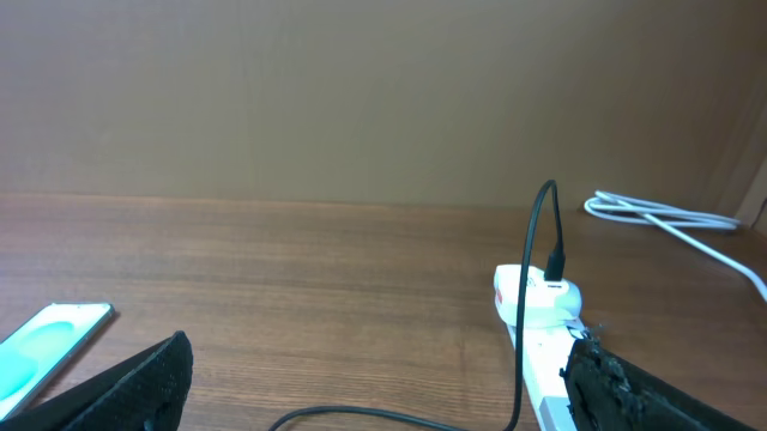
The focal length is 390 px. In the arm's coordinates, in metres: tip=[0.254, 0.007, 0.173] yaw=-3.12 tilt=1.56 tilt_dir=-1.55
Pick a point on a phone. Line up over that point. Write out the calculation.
Phone: pixel (38, 348)
Spot straight below the gripper: below the picture
Error right in the picture ≈ -0.288 m
Error up in the picture ≈ 0.177 m
Picture right, in the arm's axes = (cos(yaw), sin(yaw)) = (cos(-3.12), sin(-3.12)) = (-1.000, -0.022)
Picture up, in the arm's axes = (-sin(yaw), cos(yaw)) = (0.022, -1.000)
Move = error right × picture right + error up × picture up = -0.288 × (-1.000, -0.022) + 0.177 × (0.022, -1.000) = (0.292, -0.171) m
Target = tip + move = (0.254, 0.007) + (0.292, -0.171) = (0.546, -0.164) m
Distance to move = √(0.292² + (-0.171)²) = 0.338 m
Lined up already (within 0.02 m)? 0.338 ≥ 0.02, so no
